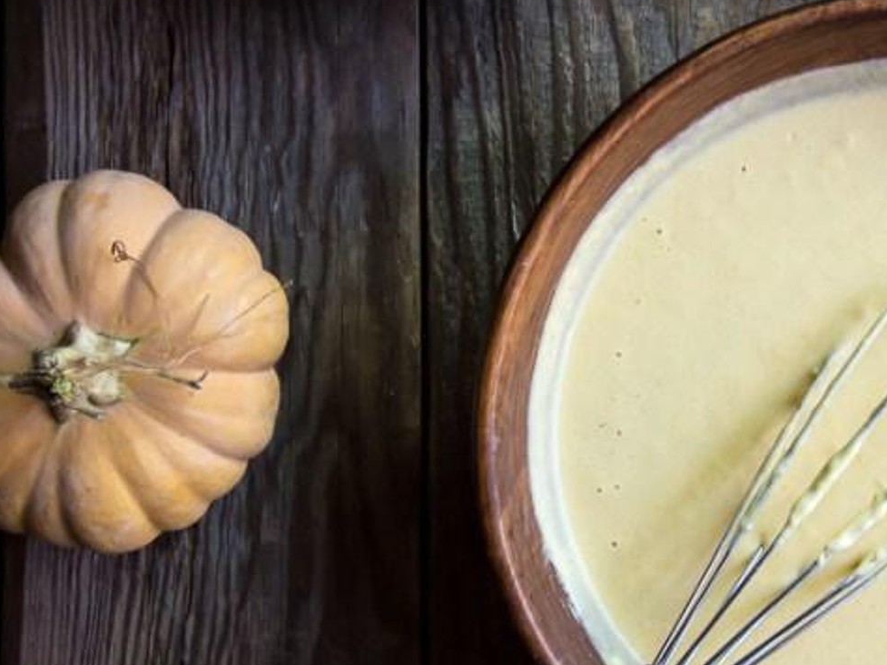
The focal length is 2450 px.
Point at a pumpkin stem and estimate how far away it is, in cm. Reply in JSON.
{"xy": [86, 373], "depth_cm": 63.2}
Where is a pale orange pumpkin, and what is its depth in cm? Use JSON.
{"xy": [103, 363], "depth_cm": 63.6}
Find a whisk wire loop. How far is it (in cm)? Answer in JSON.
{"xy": [824, 386], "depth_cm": 65.3}
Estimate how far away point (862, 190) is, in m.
0.654
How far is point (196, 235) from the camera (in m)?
0.654
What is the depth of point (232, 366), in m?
0.657
